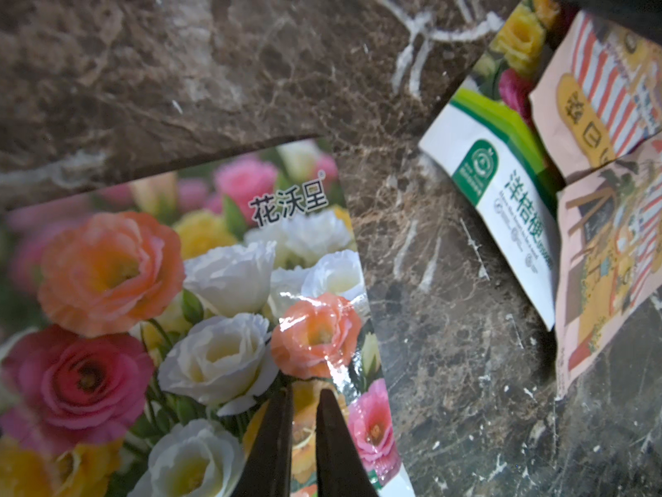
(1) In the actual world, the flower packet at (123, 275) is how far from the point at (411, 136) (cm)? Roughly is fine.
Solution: 11cm
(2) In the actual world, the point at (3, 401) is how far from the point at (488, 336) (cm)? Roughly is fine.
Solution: 18cm
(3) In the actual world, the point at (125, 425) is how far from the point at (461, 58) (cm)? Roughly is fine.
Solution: 17cm
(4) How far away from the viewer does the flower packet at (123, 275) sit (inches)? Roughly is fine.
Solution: 3in
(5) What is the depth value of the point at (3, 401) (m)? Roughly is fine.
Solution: 0.06m
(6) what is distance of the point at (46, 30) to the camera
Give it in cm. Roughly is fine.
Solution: 6cm
